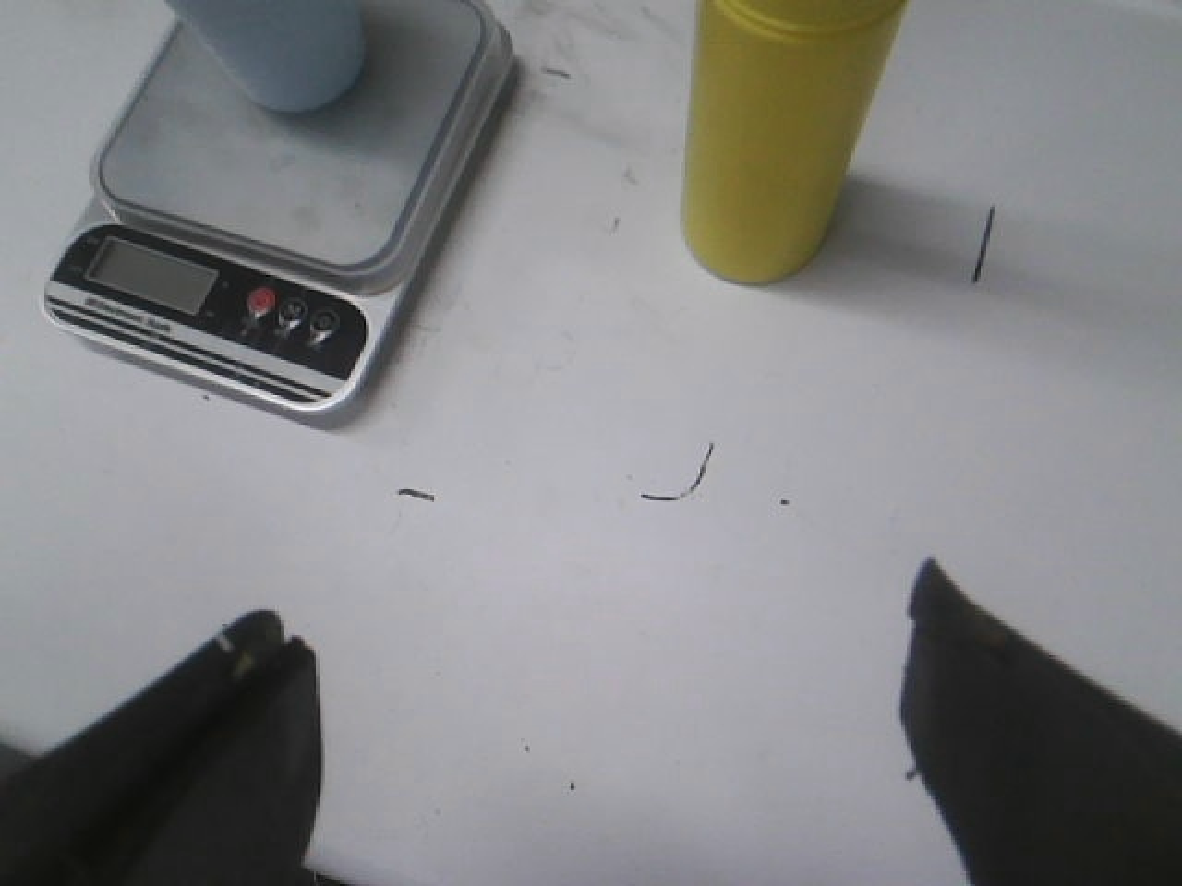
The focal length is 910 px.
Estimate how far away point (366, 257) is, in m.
0.36
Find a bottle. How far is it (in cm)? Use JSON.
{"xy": [785, 69], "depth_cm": 26.7}
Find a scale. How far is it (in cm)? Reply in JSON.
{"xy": [248, 244], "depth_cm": 37.1}
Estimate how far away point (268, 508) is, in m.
0.37
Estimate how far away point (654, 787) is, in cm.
32.3
